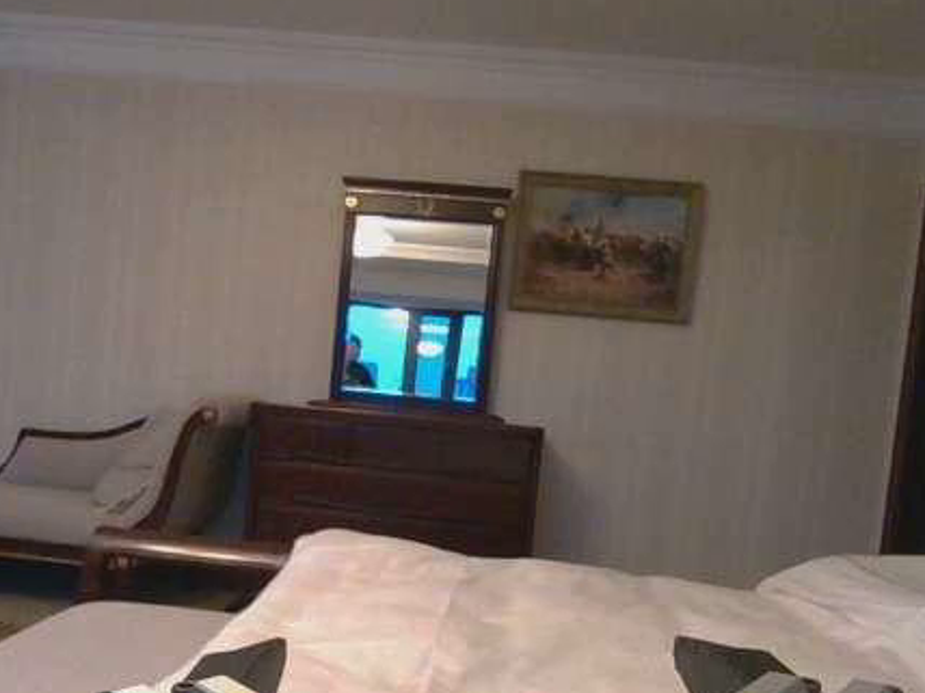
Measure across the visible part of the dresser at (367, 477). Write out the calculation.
Physical size ≈ 108.9 cm
Endpoints: (252, 470), (536, 489)
Size in pixels = √((536 - 252)² + (489 - 470)²) = 285 px
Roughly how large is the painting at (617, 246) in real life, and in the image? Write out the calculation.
Physical size ≈ 76.7 cm
Endpoints: (516, 238), (697, 254)
Size in pixels = √((697 - 516)² + (254 - 238)²) = 182 px
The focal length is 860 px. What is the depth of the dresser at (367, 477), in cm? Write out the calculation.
Depth = focal length · physical size / size in pixels = 860 · 108.9 / 285 = 328.6 cm
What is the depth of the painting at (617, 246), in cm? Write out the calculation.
Depth = focal length · physical size / size in pixels = 860 · 76.7 / 182 = 362.4 cm
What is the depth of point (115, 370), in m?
3.731
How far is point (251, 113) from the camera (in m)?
3.639
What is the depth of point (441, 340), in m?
3.647
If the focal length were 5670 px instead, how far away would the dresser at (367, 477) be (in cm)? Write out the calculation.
Depth = focal length · physical size / size in pixels = 5670 · 108.9 / 285 = 2166.5 cm
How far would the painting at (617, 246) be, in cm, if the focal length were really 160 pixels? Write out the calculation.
Depth = focal length · physical size / size in pixels = 160 · 76.7 / 182 = 67.4 cm
